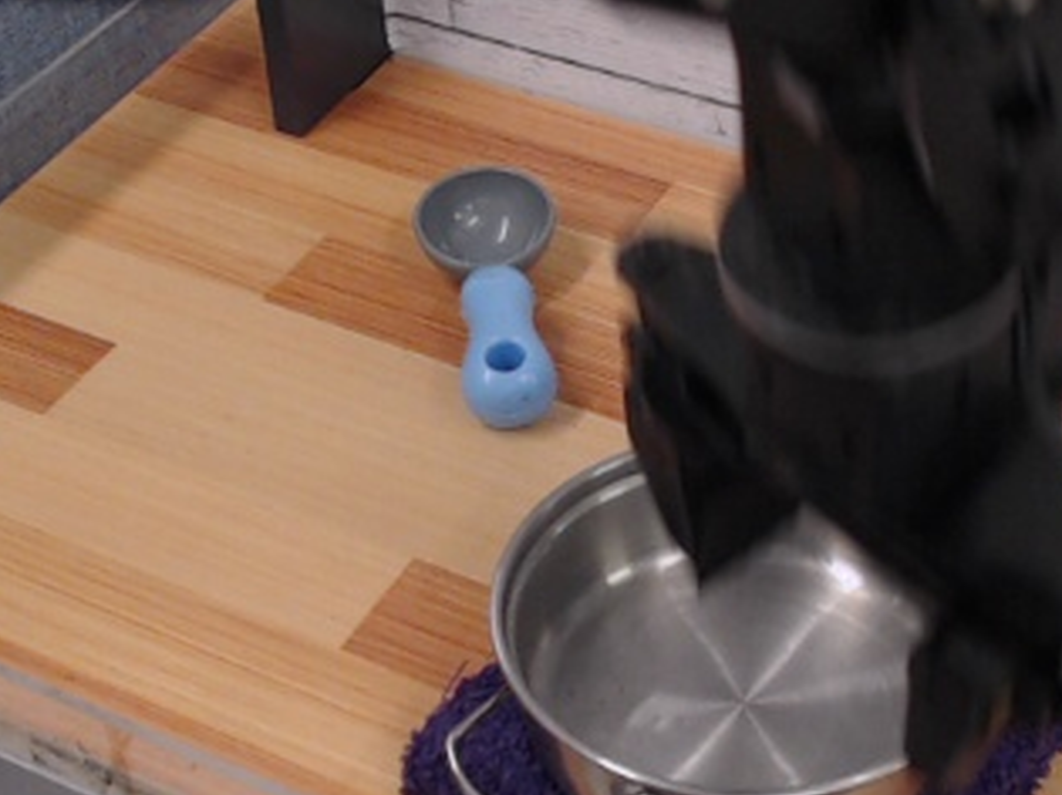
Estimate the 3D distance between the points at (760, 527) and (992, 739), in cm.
7.6
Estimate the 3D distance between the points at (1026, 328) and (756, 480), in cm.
8.1
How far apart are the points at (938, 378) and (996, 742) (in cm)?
6.5
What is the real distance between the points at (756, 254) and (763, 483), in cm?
9.8
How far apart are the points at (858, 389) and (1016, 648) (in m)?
0.052
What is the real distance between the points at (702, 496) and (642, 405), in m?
0.023
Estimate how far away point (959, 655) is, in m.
0.297
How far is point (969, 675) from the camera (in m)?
0.296
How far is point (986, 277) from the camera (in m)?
0.240
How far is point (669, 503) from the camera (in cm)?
34.6
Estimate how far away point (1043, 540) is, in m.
0.289
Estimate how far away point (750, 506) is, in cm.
35.7
